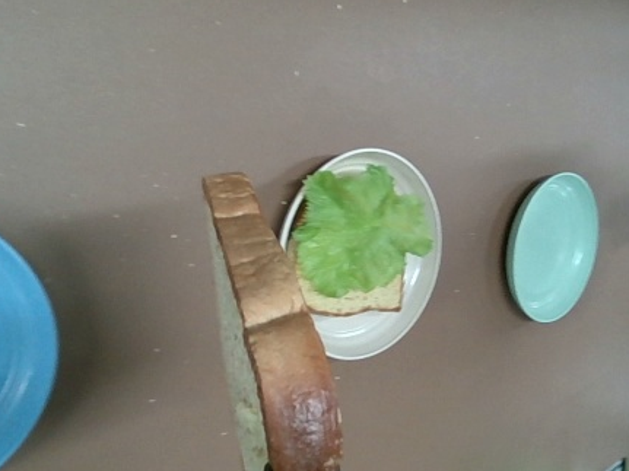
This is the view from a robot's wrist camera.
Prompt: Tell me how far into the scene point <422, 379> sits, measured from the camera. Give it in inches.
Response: 25

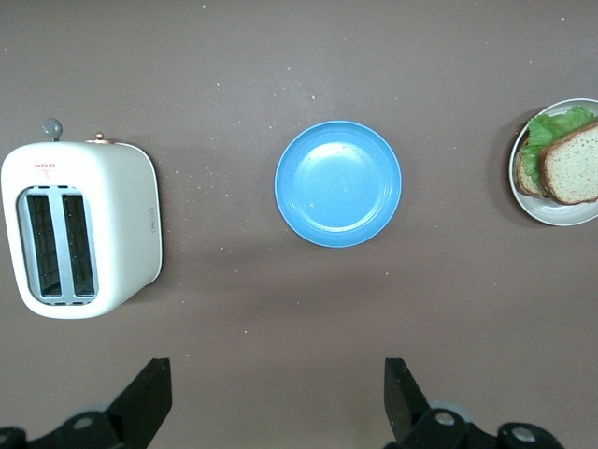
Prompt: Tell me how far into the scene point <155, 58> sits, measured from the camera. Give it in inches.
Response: 22

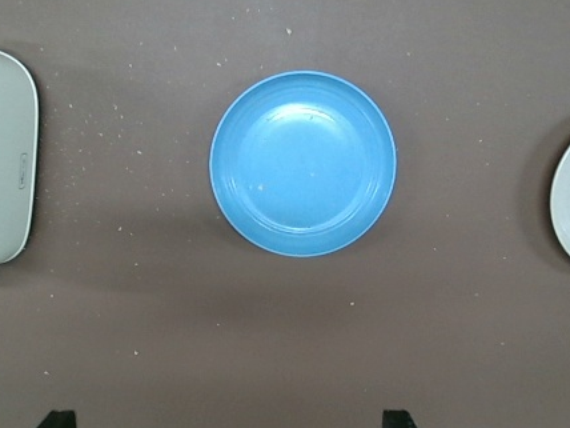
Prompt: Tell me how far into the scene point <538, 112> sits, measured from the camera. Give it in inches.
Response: 23

